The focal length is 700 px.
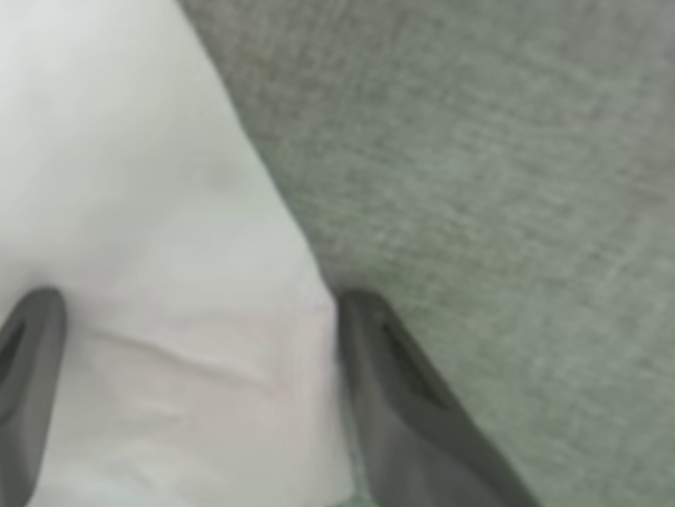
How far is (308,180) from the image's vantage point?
101 millimetres

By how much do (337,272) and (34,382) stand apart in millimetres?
47

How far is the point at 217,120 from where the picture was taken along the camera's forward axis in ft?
0.32

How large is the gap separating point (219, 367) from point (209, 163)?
3.3 centimetres

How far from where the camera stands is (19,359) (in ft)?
0.29

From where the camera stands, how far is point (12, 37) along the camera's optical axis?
0.09 meters

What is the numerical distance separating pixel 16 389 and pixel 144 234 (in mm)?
30

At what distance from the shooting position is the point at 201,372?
0.11m

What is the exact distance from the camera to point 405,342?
0.10 meters

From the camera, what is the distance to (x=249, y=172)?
101 mm

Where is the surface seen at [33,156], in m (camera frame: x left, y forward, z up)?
(0.043, 0.094, 0.014)

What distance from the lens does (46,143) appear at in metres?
0.09

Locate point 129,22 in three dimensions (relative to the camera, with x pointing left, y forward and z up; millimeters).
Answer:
(28, 92, 32)

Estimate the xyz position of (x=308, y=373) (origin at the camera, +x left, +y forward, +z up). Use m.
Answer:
(0.005, 0.111, -0.019)

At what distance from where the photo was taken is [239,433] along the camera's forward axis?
113mm
